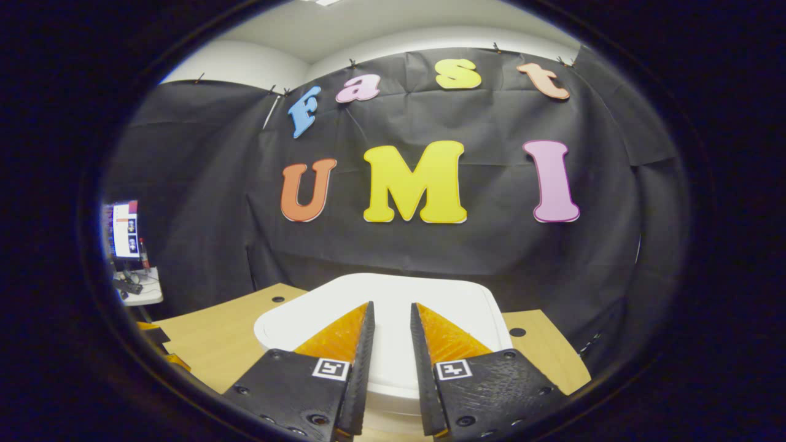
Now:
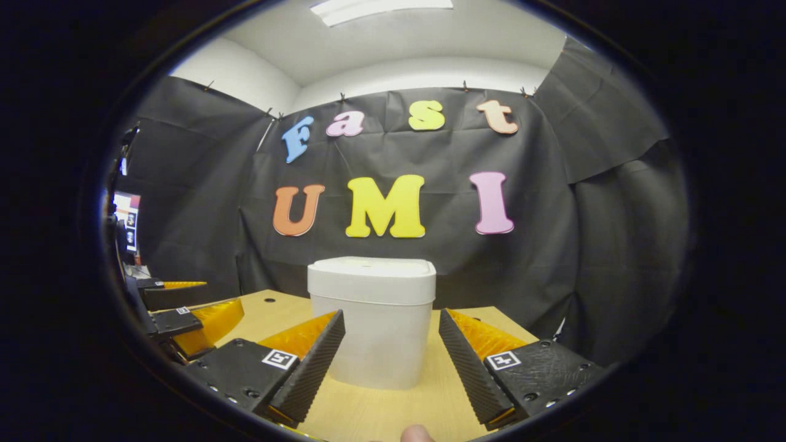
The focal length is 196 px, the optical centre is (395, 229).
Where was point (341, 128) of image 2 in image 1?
[353, 93]
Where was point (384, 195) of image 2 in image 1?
[411, 167]
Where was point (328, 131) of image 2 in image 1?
[338, 98]
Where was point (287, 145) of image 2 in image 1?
[293, 119]
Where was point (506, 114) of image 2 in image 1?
[552, 78]
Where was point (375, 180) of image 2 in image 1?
[399, 149]
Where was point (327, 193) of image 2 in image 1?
[340, 168]
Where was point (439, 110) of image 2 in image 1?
[473, 69]
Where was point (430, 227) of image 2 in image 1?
[473, 210]
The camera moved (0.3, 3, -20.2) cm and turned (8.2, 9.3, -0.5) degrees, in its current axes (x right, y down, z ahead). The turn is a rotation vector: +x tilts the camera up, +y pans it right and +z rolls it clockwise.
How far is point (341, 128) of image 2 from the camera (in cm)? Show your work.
In image 1: (353, 93)
Lens distortion: too large to triangulate
Estimated depth: about 94.4 cm
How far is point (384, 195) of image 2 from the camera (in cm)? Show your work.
In image 1: (411, 167)
Lens distortion: too large to triangulate
Estimated depth: about 83.9 cm
